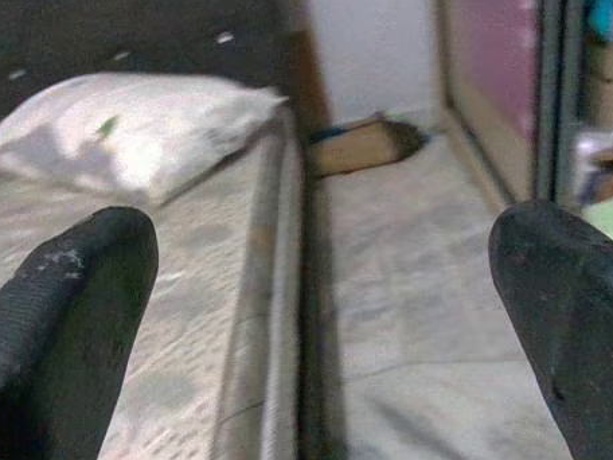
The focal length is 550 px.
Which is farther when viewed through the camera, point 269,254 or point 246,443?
point 269,254

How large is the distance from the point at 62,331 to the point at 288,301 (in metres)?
0.74

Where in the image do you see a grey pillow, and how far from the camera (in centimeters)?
(129, 128), 97.9 centimeters

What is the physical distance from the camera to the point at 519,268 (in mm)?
93

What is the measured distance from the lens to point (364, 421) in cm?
101.0

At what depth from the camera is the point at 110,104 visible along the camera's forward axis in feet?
3.42

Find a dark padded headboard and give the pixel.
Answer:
[61,2]

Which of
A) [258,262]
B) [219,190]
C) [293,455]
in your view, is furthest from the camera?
[219,190]

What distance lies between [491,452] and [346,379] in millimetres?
292

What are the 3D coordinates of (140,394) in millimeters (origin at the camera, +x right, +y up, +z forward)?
(-185, -183, 615)

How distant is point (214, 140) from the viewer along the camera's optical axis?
1.01 metres

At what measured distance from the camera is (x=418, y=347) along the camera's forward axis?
3.701 ft

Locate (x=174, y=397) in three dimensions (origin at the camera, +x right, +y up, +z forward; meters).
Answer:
(-0.144, -0.182, 0.603)

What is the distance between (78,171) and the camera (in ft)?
3.53

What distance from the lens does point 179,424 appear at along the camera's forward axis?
573 mm

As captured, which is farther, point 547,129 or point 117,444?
point 547,129

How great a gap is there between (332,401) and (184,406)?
20.43 inches

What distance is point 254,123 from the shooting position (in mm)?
1079
